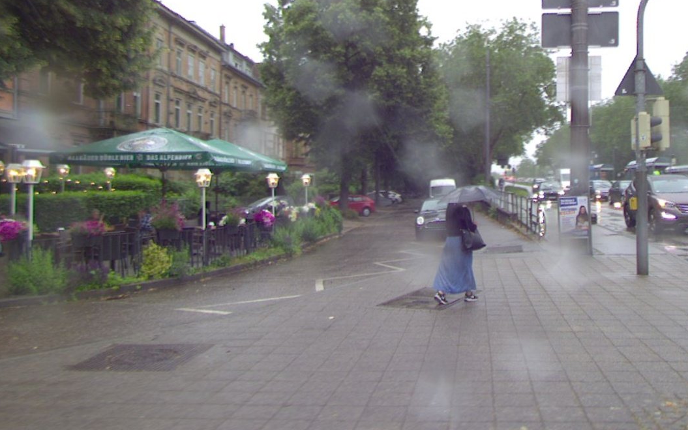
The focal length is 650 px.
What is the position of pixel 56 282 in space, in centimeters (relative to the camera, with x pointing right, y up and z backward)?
(-477, -106, -1159)

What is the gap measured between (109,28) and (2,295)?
6.73 m

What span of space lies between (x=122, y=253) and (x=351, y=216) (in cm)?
2423

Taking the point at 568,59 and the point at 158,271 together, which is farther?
the point at 568,59

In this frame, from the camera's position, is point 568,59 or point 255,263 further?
point 255,263

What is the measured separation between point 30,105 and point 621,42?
1027 inches

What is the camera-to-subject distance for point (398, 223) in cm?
3171

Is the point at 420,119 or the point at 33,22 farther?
the point at 420,119

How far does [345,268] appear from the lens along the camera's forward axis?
14308mm

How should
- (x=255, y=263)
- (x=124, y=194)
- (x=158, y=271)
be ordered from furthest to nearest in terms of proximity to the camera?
(x=124, y=194)
(x=255, y=263)
(x=158, y=271)

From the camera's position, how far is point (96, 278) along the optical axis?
12.1 m

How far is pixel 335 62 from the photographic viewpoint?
110ft

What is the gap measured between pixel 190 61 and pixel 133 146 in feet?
109

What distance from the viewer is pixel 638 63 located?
10824 mm

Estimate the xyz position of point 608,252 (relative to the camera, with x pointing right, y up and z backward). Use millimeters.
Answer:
(5727, -800, -13557)

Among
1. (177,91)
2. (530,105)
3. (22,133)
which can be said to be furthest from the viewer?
(530,105)

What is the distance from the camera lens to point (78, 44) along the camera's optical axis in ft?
50.2

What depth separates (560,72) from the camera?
14.3m

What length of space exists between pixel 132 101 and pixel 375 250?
26.9m

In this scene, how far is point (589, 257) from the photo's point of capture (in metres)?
13.0

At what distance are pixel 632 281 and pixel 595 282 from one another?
554 millimetres

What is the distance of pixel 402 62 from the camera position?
34308mm

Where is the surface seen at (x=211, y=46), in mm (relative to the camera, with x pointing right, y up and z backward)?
(-10500, 13095, -52837)
